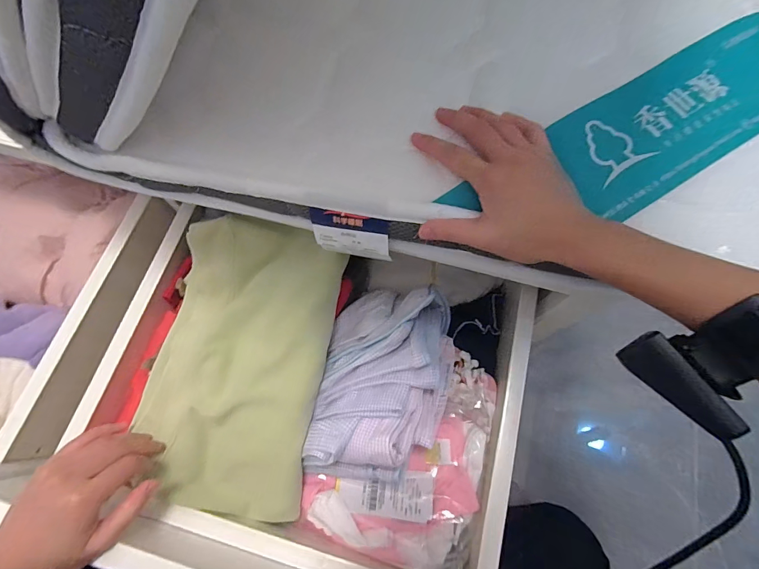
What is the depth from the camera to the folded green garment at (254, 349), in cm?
40.2
